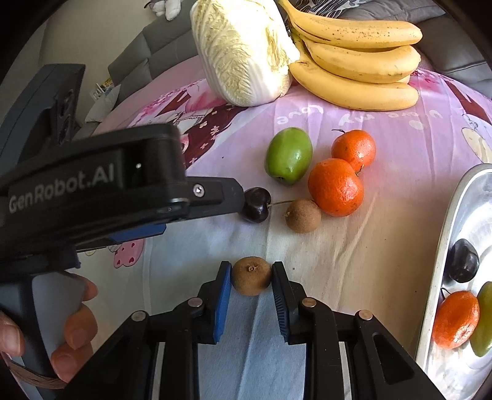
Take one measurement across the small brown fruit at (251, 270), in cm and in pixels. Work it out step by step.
Actual size ≈ 2.5 cm
Edges: (251, 256), (251, 296)
Apparent size = 296 - 256 = 40 px
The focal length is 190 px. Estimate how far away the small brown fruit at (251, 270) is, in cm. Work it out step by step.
Distance from the camera = focal length · actual size / apparent size = 190 · 2.5 / 40 = 11.9 cm
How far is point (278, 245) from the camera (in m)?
0.132
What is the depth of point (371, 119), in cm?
14.6
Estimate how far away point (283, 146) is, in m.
0.132
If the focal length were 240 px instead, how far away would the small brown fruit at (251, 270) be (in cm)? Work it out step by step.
Distance from the camera = focal length · actual size / apparent size = 240 · 2.5 / 40 = 15.0 cm
